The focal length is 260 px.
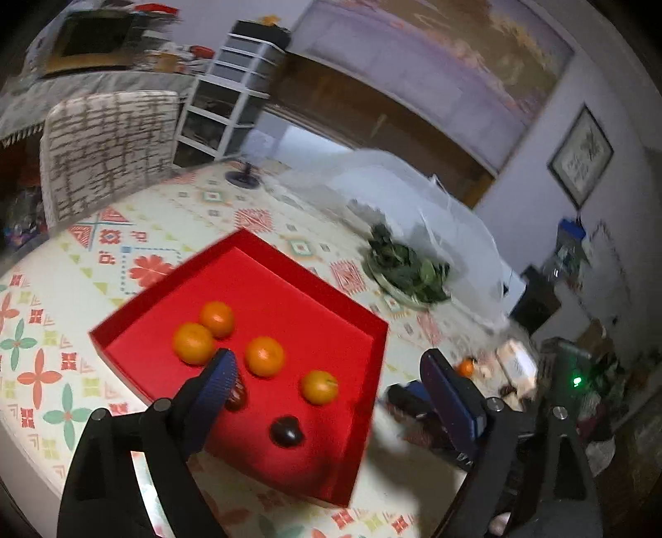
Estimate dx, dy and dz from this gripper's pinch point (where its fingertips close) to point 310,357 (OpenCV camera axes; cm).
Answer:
(-2.0, 4.7, 13.3)

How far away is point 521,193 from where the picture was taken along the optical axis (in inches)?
48.23

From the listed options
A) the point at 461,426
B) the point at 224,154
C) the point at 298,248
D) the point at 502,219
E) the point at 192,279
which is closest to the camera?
the point at 461,426

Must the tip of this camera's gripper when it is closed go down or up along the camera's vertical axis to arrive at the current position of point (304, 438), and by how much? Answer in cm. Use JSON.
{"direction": "down", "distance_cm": 9.1}

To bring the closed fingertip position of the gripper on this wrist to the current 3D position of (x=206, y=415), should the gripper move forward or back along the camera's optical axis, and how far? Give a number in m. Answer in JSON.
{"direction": "back", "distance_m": 0.053}

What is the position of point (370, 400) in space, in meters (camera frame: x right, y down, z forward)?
(0.040, 0.117, 0.226)

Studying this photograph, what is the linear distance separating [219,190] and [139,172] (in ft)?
0.969

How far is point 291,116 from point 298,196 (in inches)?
46.59

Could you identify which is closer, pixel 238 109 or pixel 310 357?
pixel 310 357

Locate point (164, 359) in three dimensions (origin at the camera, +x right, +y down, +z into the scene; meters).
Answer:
(-0.140, 0.067, 0.176)

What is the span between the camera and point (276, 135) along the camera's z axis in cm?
138.9

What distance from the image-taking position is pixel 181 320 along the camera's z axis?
0.212 m

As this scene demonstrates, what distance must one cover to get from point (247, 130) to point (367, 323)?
1470mm

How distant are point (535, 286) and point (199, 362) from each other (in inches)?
75.13

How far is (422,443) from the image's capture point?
9.59 inches

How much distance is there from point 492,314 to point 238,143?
152.2 cm

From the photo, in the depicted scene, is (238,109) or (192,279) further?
(238,109)

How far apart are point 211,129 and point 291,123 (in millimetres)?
491

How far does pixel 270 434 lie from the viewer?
0.561 feet

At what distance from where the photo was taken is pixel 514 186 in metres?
1.216

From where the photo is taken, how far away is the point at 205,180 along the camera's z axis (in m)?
0.421

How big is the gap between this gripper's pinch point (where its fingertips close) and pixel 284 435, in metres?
0.098

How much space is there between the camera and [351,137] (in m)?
1.415

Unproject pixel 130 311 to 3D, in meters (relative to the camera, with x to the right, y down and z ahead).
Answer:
(-0.170, 0.026, 0.168)

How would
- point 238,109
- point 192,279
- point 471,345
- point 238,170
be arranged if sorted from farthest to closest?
1. point 238,109
2. point 238,170
3. point 471,345
4. point 192,279

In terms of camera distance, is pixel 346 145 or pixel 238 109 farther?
pixel 346 145

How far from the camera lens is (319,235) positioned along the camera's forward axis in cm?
47.7
